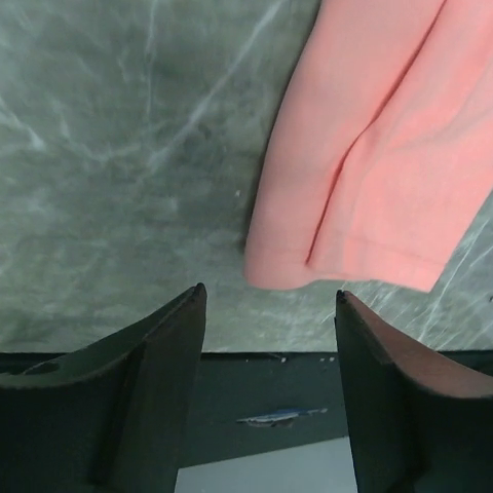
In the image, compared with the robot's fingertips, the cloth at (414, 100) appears higher.
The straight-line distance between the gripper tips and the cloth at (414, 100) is 15.2 centimetres.
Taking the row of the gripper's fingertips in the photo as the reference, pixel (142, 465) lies below it.
